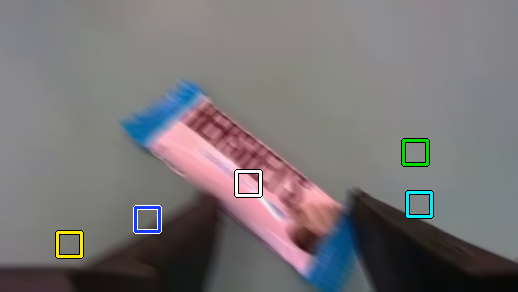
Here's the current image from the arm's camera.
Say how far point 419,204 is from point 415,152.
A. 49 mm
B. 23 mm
B. 23 mm

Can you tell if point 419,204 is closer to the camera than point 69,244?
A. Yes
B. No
B. No

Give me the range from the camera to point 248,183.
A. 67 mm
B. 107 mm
B. 107 mm

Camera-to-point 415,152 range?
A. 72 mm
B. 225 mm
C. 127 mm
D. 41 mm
C. 127 mm

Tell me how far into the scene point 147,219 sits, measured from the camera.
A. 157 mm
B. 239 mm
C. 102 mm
C. 102 mm

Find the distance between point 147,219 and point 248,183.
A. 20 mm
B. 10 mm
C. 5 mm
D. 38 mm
D. 38 mm

